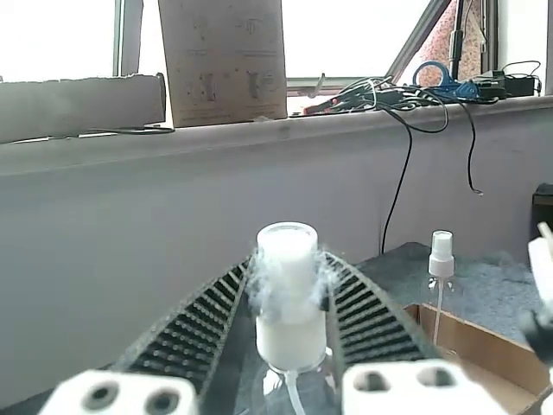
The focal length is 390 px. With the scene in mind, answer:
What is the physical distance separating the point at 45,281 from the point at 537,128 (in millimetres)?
1124

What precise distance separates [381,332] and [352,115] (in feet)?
1.89

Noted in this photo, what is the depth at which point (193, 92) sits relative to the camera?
20.16 inches

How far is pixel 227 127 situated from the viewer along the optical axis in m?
0.51

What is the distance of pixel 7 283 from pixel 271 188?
337 mm

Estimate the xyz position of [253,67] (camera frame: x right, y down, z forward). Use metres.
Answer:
(-0.033, -0.198, 0.552)

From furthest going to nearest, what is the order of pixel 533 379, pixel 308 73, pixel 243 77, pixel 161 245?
pixel 308 73, pixel 243 77, pixel 161 245, pixel 533 379

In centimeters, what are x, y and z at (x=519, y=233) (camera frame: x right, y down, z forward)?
(65.8, 7.0, 106.3)

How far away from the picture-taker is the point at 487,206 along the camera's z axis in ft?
3.07

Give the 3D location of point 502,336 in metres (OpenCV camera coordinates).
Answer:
(0.220, 0.126, 0.382)

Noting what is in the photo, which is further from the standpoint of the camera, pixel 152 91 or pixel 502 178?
pixel 502 178

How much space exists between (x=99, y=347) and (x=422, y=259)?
505 mm

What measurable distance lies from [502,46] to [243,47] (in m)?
0.88

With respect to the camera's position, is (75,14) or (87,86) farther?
(75,14)

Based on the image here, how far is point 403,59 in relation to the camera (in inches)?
51.37

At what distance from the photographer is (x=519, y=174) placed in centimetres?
99.5

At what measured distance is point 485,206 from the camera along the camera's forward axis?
3.053 feet

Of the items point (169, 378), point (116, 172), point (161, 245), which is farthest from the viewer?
point (161, 245)

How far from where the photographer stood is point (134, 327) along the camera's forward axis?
0.49m

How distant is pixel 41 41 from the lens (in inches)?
31.68

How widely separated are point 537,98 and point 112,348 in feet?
3.52

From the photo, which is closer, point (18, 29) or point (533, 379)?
point (533, 379)

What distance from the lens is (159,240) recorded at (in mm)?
492
